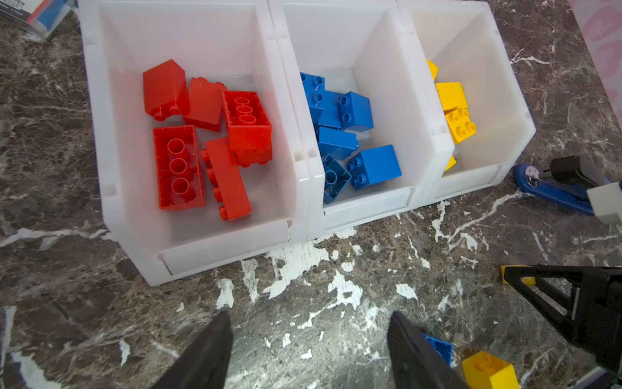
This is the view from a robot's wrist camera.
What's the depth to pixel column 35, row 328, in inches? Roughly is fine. 7in
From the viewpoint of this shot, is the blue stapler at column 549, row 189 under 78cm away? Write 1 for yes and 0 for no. 1
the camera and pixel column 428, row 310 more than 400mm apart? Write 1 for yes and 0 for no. 0
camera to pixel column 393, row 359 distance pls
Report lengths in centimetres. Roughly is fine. 9cm
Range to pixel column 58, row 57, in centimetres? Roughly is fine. 20cm
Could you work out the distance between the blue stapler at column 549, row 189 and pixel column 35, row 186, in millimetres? 570mm
